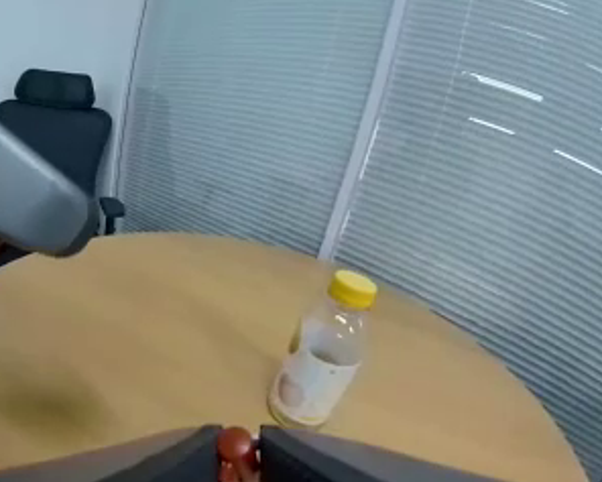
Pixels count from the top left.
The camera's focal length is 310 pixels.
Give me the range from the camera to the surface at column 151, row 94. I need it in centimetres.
About 118.0 centimetres

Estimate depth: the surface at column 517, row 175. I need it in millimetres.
About 692 millimetres

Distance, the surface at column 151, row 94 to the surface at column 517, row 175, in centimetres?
About 134.3 centimetres

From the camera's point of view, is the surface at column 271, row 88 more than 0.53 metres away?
Yes

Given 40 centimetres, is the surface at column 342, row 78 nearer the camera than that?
No

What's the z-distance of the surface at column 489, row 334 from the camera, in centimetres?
About 75.2 centimetres

